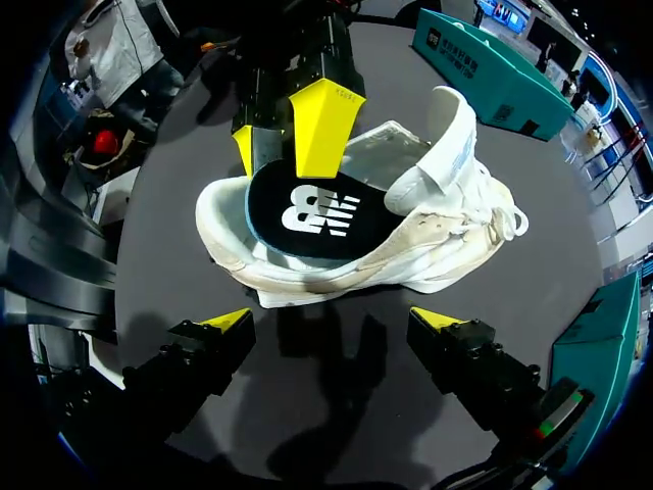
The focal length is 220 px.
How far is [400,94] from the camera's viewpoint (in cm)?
30.1

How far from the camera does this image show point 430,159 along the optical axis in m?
0.073

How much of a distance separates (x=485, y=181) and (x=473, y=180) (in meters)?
0.040

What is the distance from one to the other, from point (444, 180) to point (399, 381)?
18.2cm

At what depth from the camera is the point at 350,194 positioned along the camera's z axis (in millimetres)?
117

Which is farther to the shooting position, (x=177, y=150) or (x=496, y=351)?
(x=177, y=150)

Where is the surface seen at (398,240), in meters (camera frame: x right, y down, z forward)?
(0.033, 0.003, 0.103)

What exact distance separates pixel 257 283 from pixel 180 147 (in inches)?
11.58

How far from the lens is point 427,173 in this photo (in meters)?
0.076

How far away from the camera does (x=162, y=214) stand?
8.63 inches

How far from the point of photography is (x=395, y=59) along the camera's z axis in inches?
14.25

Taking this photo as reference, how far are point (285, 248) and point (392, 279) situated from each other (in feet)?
0.236

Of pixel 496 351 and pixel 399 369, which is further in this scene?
pixel 399 369

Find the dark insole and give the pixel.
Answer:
(307, 209)

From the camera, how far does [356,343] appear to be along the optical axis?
0.580 feet

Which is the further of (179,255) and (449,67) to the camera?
(449,67)

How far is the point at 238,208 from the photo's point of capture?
11.0 cm

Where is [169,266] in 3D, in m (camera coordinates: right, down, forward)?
(-0.185, 0.037, 0.197)
